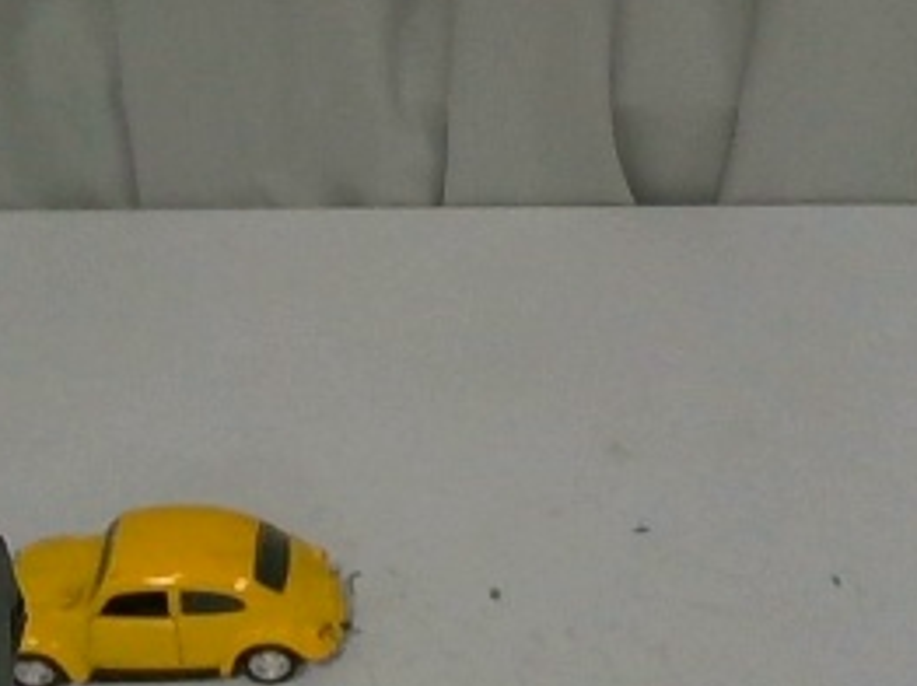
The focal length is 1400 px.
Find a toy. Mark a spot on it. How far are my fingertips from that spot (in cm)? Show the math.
Where the fingertips would meet: pixel (513, 536), depth ≈ 10.0 cm
Toy: pixel (180, 596), depth ≈ 37.9 cm
Forward = object depth - fingertip depth = 37.9 - 10.0 = 27.9 cm
Right of the fingertips ≈ -6.9 cm
Down from the fingertips ≈ 7.9 cm
Total distance = √(forward² + right² + down²) = √(27.9² + (-6.9)² + 7.9²) = 29.8 cm
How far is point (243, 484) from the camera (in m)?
0.508
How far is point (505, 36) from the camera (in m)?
0.563
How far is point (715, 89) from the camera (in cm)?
59.2
